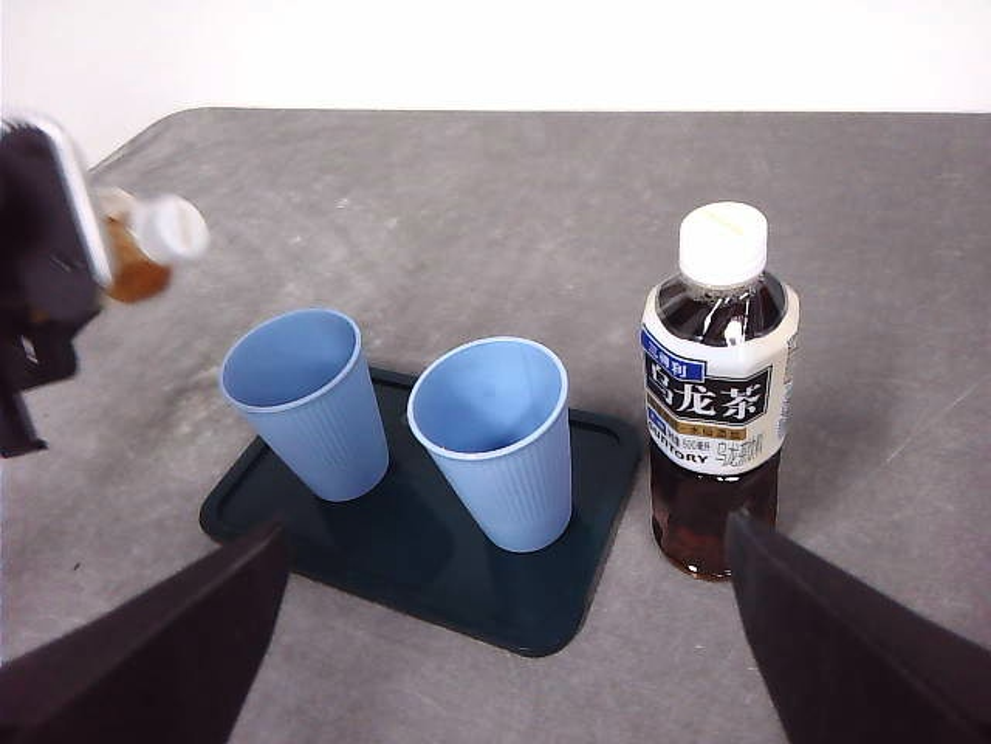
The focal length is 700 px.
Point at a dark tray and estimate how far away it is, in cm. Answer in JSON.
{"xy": [596, 535], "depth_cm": 40.1}
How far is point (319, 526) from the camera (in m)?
0.442
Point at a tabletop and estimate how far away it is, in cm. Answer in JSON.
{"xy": [465, 202], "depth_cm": 67.9}
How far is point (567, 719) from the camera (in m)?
0.342
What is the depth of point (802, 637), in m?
0.095
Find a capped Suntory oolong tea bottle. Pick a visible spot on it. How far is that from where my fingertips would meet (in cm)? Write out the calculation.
Where the fingertips would meet: pixel (513, 537), depth ≈ 12.3 cm
Capped Suntory oolong tea bottle: pixel (716, 396), depth ≈ 27.3 cm
Ahead = object depth - fingertip depth = 27.3 - 12.3 = 15.0 cm
Right of the fingertips ≈ 8.0 cm
Down from the fingertips ≈ -1.9 cm
Total distance = √(ahead² + right² + down²) = √(15.0² + 8.0² + (-1.9)²) = 17.1 cm
